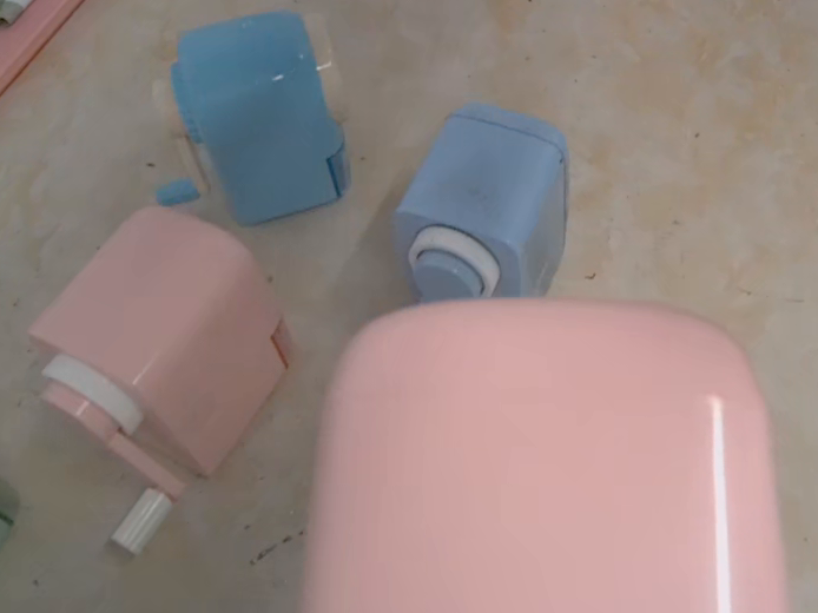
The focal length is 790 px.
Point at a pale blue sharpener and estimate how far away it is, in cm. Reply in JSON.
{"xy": [254, 73], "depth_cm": 33.8}
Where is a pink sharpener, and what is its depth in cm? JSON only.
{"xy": [166, 334], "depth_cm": 26.2}
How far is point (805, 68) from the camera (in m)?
0.455
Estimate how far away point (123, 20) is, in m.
0.476
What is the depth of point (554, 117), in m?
0.430
